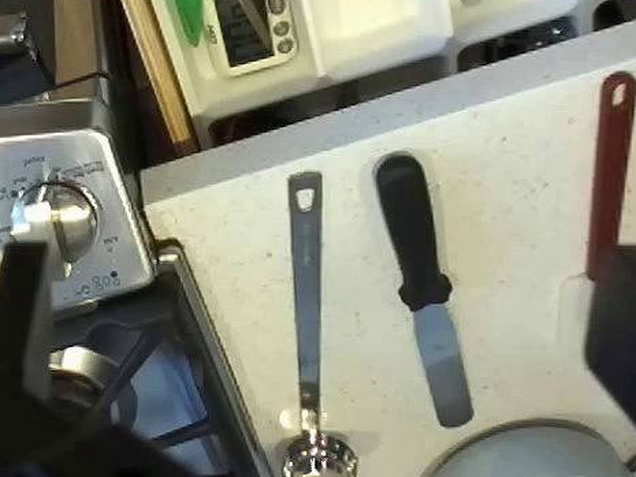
Point [323, 234] sits 66.3 cm from the camera.
The distance from the camera to point [244, 276] is 67.3 cm.
Between point [601, 362] and point [155, 224], the one closer to the camera is point [601, 362].
